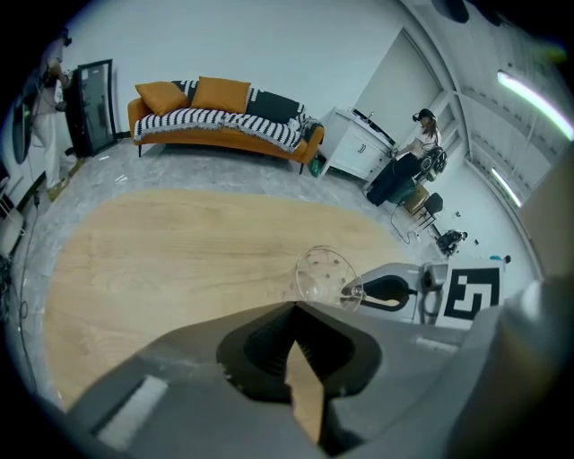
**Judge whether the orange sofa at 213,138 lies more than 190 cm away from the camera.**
No

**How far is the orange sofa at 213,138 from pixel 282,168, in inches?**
It's about 28.9 in.

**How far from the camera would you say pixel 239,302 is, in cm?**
18.0 cm, roughly.

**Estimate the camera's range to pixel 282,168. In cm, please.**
Depth: 135.4 cm.

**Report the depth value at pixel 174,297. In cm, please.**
That's 14.5 cm.

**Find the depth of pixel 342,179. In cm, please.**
Its depth is about 183.1 cm.

